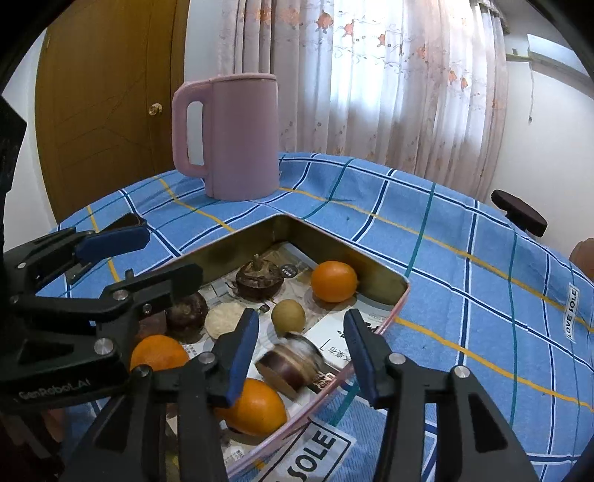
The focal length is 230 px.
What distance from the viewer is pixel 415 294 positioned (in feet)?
0.68

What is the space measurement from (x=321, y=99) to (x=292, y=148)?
26.7cm

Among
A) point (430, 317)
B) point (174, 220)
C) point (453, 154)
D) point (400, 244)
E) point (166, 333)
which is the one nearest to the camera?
point (166, 333)

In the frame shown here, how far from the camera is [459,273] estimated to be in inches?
9.14

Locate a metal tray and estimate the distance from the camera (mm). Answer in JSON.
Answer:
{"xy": [371, 274], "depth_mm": 184}

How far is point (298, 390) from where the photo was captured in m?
0.12

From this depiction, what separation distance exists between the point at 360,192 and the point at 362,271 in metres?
0.20

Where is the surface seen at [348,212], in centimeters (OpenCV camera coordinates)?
(7.3, -6.4, 33.2)

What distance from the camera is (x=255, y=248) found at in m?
0.23

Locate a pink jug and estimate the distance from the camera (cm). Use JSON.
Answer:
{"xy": [230, 137], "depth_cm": 30.6}

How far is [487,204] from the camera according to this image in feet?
5.55

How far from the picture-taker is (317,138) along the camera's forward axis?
3.091 feet

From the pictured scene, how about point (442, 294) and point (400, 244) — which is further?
point (400, 244)

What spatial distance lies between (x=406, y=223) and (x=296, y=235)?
0.17m

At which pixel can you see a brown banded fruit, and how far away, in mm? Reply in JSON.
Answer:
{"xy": [290, 363], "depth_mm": 119}

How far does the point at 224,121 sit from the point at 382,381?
1.191 feet

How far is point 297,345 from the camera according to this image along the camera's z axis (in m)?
0.13

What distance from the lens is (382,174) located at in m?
0.34

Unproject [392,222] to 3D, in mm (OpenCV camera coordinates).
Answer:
(136, -48, 310)

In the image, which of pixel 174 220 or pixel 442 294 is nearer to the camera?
pixel 442 294
